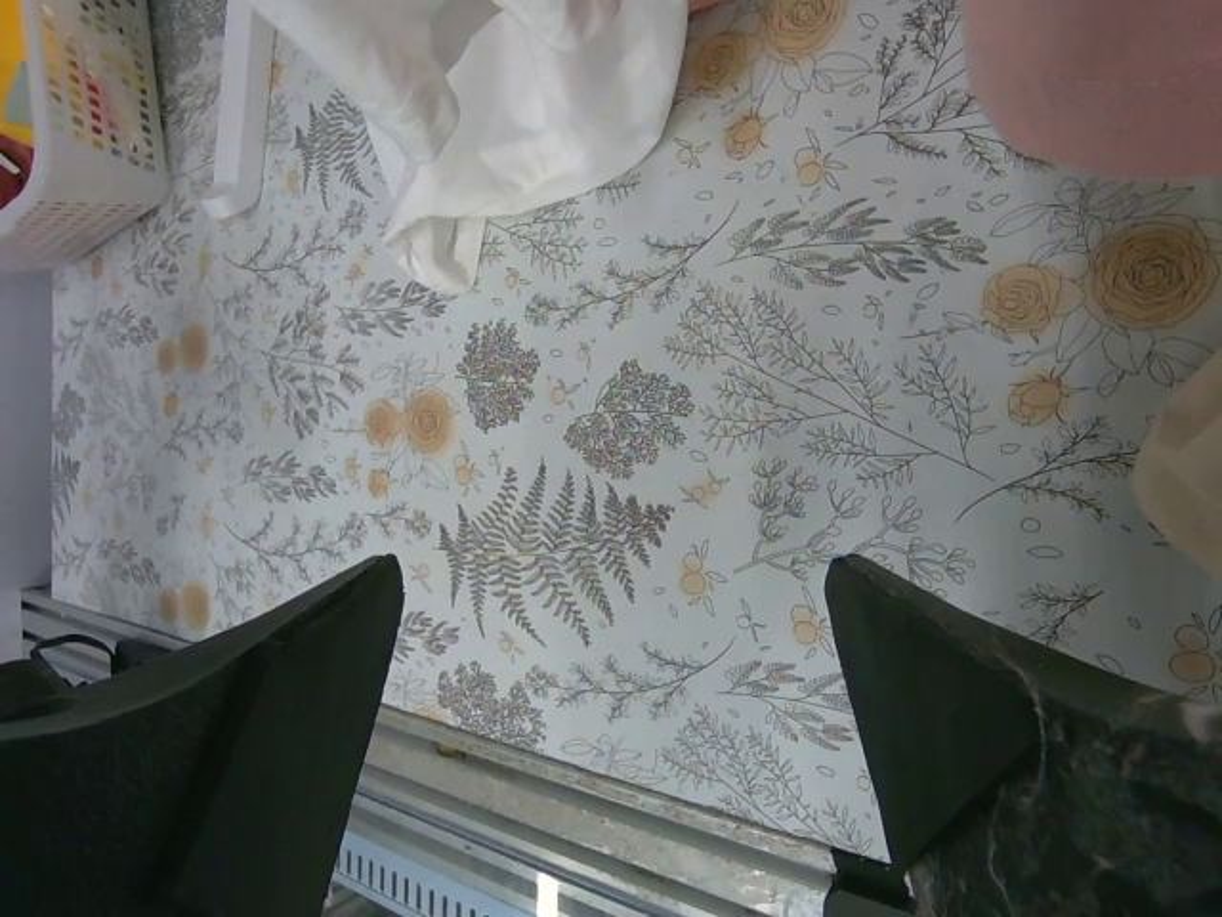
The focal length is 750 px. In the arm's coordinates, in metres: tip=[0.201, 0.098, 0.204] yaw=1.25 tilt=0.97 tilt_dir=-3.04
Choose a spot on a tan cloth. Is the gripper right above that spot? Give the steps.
Tan cloth: pixel (1177, 476)
Going straight down, the gripper lands at: (865, 501)
Gap right in the picture ≈ 0.104 m
Gap up in the picture ≈ 0.013 m
Picture right, in the arm's axes = (cos(yaw), sin(yaw)) = (cos(1.25), sin(1.25)) = (0.315, 0.949)
Picture up, in the arm's axes = (-sin(yaw), cos(yaw)) = (-0.949, 0.315)
Move = gap right × picture right + gap up × picture up = 0.104 × (0.315, 0.949) + 0.013 × (-0.949, 0.315) = (0.020, 0.103) m
New position = tip + move = (0.201, 0.098) + (0.020, 0.103) = (0.221, 0.201) m
Length of the move = √(0.020² + 0.103²) = 0.105 m
Lined up (within 0.02 m)? 0.105 ≥ 0.02, so no
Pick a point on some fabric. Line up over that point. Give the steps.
Fabric: pixel (1104, 86)
Going straight down, the gripper lands at: (865, 501)
Gap right in the picture ≈ 0.083 m
Gap up in the picture ≈ 0.083 m
Picture right, in the arm's axes = (cos(yaw), sin(yaw)) = (cos(1.25), sin(1.25)) = (0.315, 0.949)
Picture up, in the arm's axes = (-sin(yaw), cos(yaw)) = (-0.949, 0.315)
Move = gap right × picture right + gap up × picture up = 0.083 × (0.315, 0.949) + 0.083 × (-0.949, 0.315) = (-0.053, 0.105) m
New position = tip + move = (0.201, 0.098) + (-0.053, 0.105) = (0.148, 0.203) m
Length of the move = √((-0.053)² + 0.105²) = 0.118 m
Lined up before the move (within 0.02 m)? 0.118 ≥ 0.02, so no
